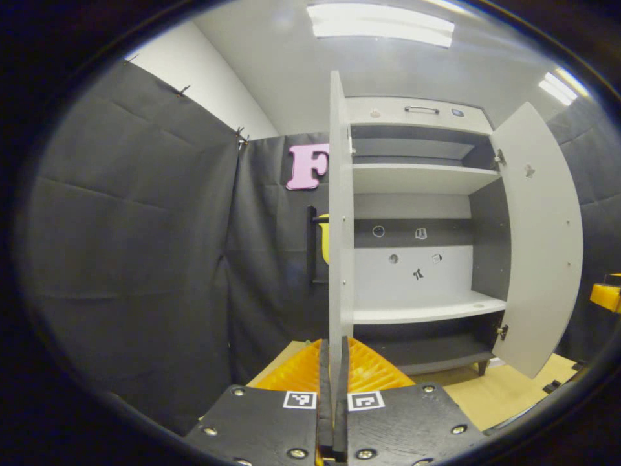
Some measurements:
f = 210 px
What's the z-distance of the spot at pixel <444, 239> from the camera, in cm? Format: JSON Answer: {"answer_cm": 69.2}
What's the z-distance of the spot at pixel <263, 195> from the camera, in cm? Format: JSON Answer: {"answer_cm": 116.1}
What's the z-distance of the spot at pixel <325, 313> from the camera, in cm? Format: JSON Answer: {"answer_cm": 105.9}
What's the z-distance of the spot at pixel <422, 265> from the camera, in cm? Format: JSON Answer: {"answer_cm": 71.1}
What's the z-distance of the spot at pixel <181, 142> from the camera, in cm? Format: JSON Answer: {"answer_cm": 80.4}
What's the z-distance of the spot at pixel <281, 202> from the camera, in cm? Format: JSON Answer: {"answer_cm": 114.4}
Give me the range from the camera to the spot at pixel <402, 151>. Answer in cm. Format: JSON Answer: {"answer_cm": 72.2}
